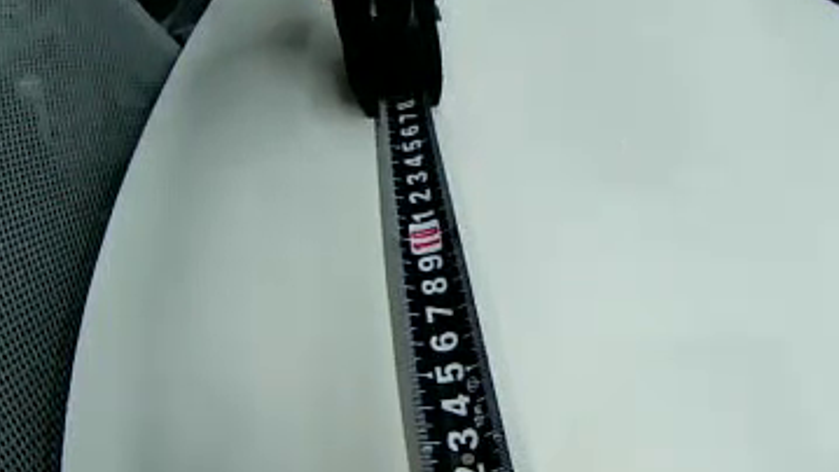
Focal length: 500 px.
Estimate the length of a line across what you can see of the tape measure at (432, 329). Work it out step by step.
Actual size ≈ 2.5 cm
Endpoints: (396, 338), (475, 319)
Size in pixels = √((475 − 396)² + (338 − 319)²) = 81 px
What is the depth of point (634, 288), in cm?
16.4
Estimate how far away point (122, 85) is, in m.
0.247
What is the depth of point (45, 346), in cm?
16.5
